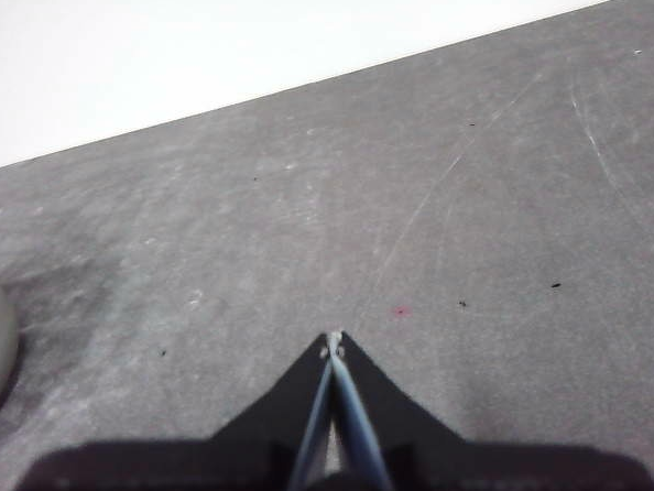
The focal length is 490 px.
closer to camera: the spot at pixel (424,149) or the spot at pixel (470,262)? Reply in plain English.

Of the two, the spot at pixel (424,149) and the spot at pixel (470,262), the one nearest the camera is the spot at pixel (470,262).

The spot at pixel (28,43) — depth? Reply in plain English.

The z-distance from the camera to the spot at pixel (28,43) is 71.5 centimetres.

What depth does the camera see the spot at pixel (198,102) at? Reply in plain English.

The depth of the spot at pixel (198,102) is 75.9 centimetres.

The spot at pixel (192,157) is it farther from camera than the spot at pixel (558,95)?

yep

What's the range from the camera to the spot at pixel (169,35)? Reply in plain English.

The image puts the spot at pixel (169,35) at a depth of 70.6 centimetres.

need distance the spot at pixel (28,43) to the spot at pixel (198,102)
Reply in plain English.

Measured point to point, the spot at pixel (28,43) and the spot at pixel (198,102) are 24.5 centimetres apart.

